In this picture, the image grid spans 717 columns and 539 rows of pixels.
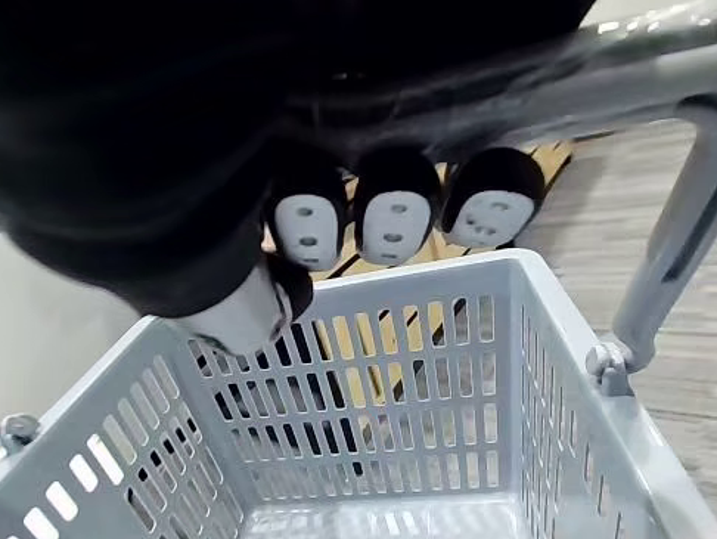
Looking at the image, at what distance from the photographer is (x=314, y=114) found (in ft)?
0.219

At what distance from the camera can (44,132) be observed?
0.151 feet

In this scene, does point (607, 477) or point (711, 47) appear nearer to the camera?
point (711, 47)

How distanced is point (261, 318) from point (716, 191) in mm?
79

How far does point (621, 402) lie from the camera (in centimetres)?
14.6

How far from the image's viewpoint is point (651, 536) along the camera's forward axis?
0.110 meters

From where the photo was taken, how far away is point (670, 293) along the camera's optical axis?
0.108m

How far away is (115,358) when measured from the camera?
25.8cm

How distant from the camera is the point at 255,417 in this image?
1.093ft

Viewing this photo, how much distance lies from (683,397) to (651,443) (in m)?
1.103

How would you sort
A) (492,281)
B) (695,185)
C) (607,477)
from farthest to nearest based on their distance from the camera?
(492,281) → (607,477) → (695,185)

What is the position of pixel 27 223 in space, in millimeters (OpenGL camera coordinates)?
(-43, 6, -54)

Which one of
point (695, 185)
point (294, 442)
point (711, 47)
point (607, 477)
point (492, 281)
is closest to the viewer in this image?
point (711, 47)

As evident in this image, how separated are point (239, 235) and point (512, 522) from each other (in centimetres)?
33.8

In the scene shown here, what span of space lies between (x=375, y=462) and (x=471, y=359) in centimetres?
11.6

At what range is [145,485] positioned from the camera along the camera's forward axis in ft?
0.861

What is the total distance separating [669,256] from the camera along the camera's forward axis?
0.096 metres

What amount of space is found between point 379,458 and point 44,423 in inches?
9.07

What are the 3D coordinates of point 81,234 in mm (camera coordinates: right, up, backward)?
(-37, 5, -56)

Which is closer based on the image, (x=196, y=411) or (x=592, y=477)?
(x=592, y=477)

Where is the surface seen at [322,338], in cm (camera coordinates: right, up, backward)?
(-2.9, -5.6, -35.7)

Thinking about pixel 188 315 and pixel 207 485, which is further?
pixel 207 485

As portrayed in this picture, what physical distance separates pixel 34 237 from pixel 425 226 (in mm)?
60
